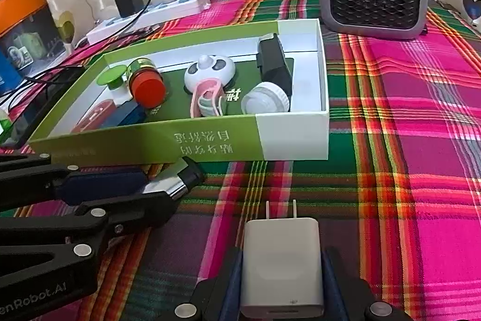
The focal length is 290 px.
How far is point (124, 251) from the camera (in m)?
0.140
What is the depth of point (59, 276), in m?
0.072
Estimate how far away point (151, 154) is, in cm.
17.1
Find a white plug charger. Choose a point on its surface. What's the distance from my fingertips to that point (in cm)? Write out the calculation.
Where the fingertips would meet: at (281, 262), depth ≈ 12.9 cm
White plug charger: at (282, 267), depth ≈ 10.7 cm
Forward = object depth − fingertip depth = 10.7 − 12.9 = -2.2 cm
Right of the fingertips ≈ 0.0 cm
Down from the fingertips ≈ -0.4 cm
Straight-line distance = √(forward² + right² + down²) = √((-2.2)² + 0.0² + (-0.4)²) = 2.2 cm
